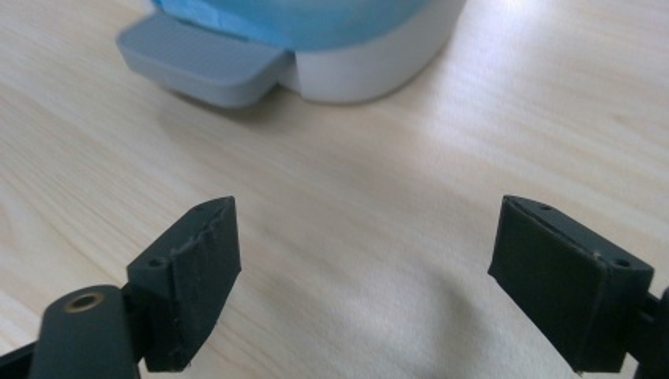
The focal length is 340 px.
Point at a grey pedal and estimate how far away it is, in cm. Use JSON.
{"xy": [224, 68], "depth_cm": 12.9}
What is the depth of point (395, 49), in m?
0.145
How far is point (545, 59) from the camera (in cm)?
18.8
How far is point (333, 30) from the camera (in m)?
0.126
